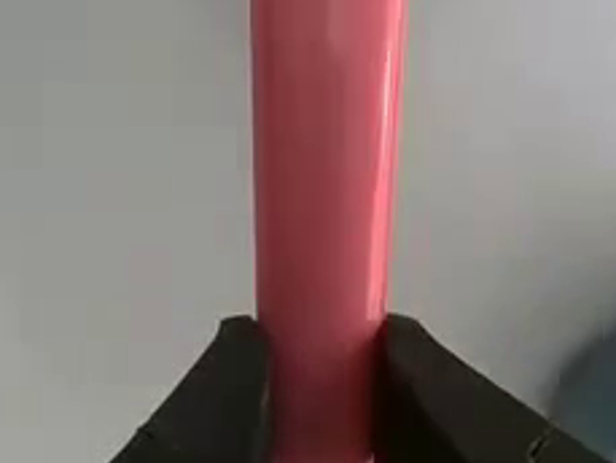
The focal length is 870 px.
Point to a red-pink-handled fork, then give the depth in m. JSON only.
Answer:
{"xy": [332, 63], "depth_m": 0.097}

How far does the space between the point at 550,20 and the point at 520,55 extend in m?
0.012

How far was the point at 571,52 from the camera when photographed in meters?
0.230

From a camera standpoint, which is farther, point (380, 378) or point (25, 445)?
point (25, 445)

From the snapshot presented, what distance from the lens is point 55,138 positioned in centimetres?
18.4

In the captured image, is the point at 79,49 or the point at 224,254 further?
the point at 224,254

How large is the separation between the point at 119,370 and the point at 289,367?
111mm

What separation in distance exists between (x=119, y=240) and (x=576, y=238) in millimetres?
127

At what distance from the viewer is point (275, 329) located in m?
0.103

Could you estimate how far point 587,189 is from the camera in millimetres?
243

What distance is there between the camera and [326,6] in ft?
0.309

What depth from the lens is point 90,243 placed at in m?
0.193

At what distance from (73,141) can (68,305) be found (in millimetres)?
38

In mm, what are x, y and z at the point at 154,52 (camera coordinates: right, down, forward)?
(-34, -39, 188)

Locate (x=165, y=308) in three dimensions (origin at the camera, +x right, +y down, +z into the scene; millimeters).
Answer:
(-34, 18, 204)

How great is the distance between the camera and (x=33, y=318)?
0.193 meters

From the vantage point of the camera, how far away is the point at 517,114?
228mm

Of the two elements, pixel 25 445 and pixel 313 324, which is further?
pixel 25 445
